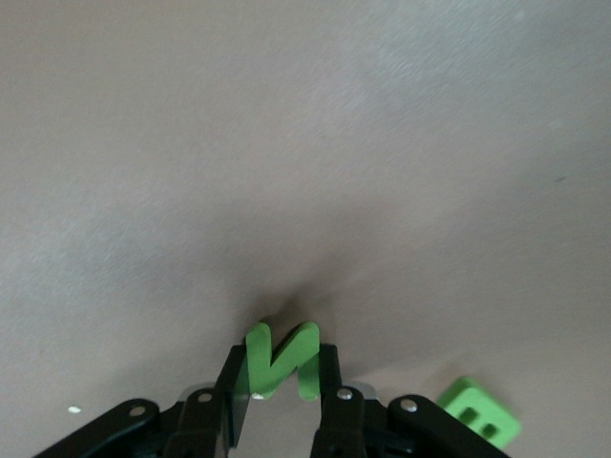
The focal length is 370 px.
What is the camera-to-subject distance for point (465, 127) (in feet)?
0.469

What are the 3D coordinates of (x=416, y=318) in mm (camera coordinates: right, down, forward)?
(47, 38, 158)

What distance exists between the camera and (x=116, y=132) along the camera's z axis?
14.8 cm

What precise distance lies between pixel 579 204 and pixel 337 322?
0.358ft

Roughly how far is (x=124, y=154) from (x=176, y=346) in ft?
0.281

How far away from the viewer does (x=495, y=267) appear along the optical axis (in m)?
0.153

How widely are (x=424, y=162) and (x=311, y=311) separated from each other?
0.077 m

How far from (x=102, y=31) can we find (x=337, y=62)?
0.300 ft

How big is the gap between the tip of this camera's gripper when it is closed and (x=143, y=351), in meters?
0.063

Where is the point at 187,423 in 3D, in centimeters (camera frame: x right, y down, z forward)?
(-3.3, 5.4, 10.2)

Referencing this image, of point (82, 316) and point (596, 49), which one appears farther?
point (82, 316)

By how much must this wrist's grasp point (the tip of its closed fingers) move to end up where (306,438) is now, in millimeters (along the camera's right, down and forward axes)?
(10, 37, 7)

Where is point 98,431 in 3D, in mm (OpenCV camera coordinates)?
(-57, 55, 99)

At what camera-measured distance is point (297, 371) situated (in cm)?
16.3

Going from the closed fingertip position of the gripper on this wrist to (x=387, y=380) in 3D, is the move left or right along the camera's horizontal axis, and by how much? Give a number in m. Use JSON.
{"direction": "right", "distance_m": 0.046}

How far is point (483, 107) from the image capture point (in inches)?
5.57

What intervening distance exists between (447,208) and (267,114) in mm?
81

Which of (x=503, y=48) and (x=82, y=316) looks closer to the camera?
(x=503, y=48)

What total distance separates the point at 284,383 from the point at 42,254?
12.0 centimetres

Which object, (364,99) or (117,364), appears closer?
(364,99)

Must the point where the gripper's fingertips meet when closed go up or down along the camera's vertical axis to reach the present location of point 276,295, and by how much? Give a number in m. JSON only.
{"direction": "up", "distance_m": 0.032}

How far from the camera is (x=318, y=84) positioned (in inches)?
5.59

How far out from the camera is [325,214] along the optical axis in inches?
5.94

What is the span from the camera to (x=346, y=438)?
8.9cm

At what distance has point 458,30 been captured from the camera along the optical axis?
13.7cm
